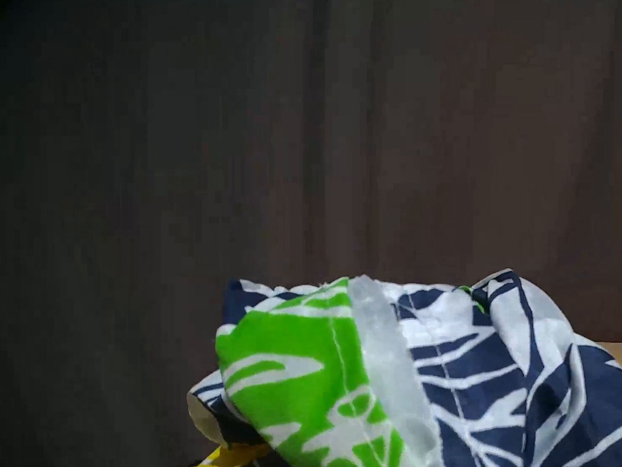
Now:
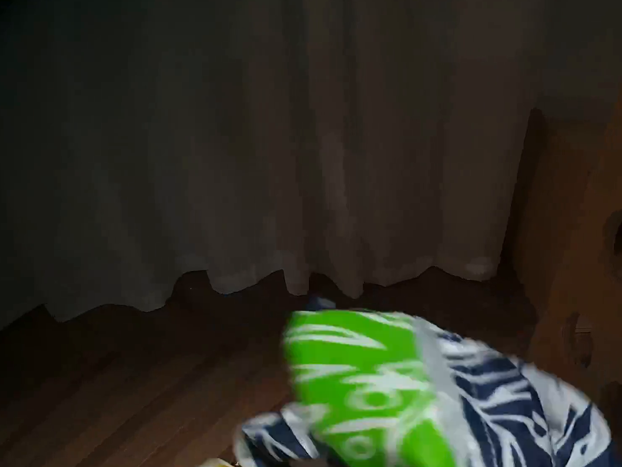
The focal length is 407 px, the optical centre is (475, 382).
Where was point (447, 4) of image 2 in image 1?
[459, 268]
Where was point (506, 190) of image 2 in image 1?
hidden
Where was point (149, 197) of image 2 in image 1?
[169, 402]
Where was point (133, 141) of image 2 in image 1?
[157, 354]
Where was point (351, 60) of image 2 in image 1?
hidden
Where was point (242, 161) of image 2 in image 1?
hidden
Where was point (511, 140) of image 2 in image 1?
hidden
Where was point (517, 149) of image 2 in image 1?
hidden
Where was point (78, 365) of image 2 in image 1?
out of view
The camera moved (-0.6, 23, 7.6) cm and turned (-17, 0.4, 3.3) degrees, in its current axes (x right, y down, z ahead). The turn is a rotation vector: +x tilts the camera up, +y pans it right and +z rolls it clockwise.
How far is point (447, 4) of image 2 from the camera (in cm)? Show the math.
Match in image 1: (459, 268)
Lens distortion: too large to triangulate
Depth ≈ 63.8 cm
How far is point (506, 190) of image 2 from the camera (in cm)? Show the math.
Match in image 1: hidden, so can't triangulate
Depth ≈ 93.0 cm
